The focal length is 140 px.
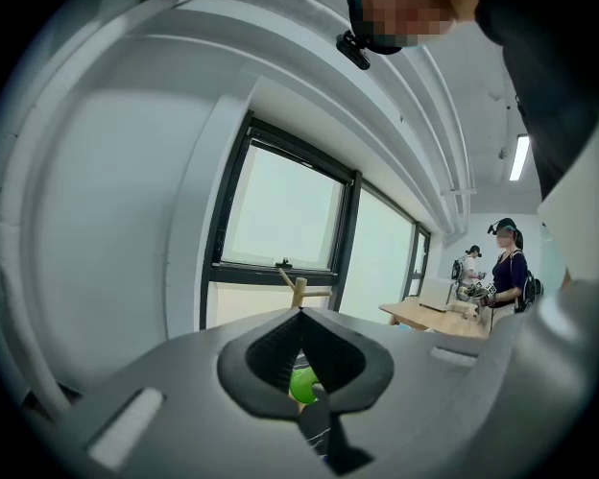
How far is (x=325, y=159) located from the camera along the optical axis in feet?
3.197

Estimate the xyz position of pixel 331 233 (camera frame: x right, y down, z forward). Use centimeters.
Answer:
(25.8, -4.6, 114.1)

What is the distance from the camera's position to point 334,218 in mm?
1139

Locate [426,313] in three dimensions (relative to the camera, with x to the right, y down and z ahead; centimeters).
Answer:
(103.5, 61.0, 87.4)

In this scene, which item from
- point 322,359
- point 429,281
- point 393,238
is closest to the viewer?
point 322,359

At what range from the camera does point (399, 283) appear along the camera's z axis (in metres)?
1.901

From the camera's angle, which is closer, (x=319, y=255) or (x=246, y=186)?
(x=246, y=186)

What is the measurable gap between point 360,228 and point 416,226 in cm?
154.9

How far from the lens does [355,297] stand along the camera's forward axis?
1.324m

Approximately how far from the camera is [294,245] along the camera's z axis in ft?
3.242

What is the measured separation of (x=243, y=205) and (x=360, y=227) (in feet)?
3.299

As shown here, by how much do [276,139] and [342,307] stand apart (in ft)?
4.703

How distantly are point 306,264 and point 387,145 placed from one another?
113.7 cm

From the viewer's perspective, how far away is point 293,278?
0.917 metres

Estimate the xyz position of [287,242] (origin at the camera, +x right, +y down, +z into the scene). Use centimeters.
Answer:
(-8.1, 1.9, 96.1)

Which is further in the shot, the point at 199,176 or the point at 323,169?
the point at 323,169

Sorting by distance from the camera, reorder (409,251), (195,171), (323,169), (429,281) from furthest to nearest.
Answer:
1. (409,251)
2. (429,281)
3. (323,169)
4. (195,171)

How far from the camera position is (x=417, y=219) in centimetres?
187.7

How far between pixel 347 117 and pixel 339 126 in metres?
0.102

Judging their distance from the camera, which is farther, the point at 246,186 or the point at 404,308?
the point at 404,308

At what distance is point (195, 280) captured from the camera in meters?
0.388

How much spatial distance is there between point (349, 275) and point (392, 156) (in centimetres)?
106.9

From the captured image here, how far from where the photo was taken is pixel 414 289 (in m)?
2.253
